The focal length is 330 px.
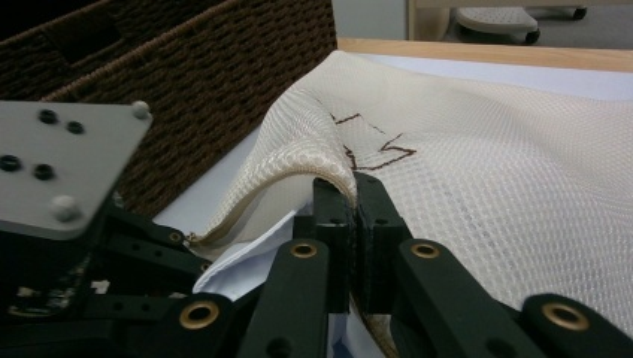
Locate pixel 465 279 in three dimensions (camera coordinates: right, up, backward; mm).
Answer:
(29, -19, -62)

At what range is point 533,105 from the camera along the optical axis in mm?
271

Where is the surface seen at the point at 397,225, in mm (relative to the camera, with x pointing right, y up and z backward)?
(20, -11, -79)

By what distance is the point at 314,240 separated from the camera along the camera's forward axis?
2.98 inches

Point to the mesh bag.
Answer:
(478,172)

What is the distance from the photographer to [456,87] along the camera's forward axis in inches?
11.90

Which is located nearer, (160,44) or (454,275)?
(454,275)

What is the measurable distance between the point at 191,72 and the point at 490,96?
262mm

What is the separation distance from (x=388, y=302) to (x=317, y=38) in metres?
0.37

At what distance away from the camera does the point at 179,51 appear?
25.8 cm

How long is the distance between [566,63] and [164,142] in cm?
41.6

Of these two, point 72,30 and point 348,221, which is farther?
point 72,30

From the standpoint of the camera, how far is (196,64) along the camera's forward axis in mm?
273

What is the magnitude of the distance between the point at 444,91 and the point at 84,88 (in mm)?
285

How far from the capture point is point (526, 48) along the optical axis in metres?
0.39

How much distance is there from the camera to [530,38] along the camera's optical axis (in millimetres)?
1477

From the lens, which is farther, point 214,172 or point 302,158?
point 214,172

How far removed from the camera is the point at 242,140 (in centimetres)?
33.8
